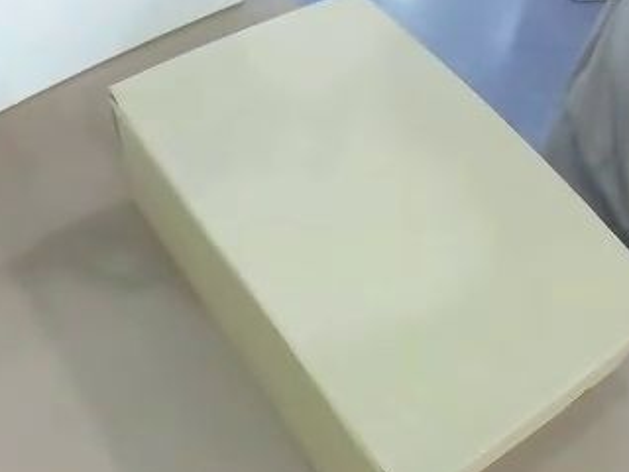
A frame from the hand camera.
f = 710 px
Q1. Which is nearer to the camera, would you say: the point at (22, 372) or the point at (500, 329)?
A1. the point at (500, 329)

Q2. Could you estimate how far the box located at (378, 250) is from the camera (metres)?
A2. 0.411 m

Q3. Looking at this photo, is the point at (128, 313) farther from the camera than the point at (496, 384)?
A3. yes

Q4. Which is further off, the point at (205, 394) or the point at (462, 471)?
A4. the point at (205, 394)

Q5. Where along the depth axis is the point at (48, 164), counting from the camera (metres)?
A5. 0.593 m

